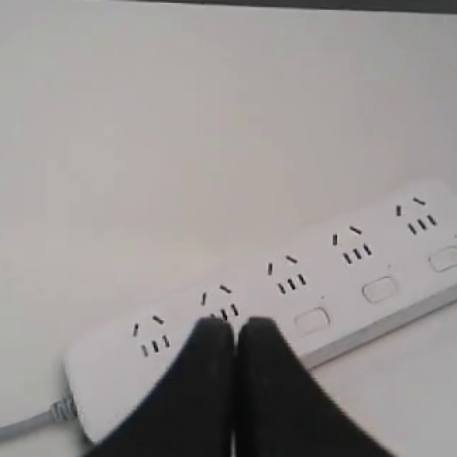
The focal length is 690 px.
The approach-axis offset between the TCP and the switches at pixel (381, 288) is 25cm.
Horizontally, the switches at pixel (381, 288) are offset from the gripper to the right.
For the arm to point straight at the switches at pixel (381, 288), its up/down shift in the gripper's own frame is 11cm down.
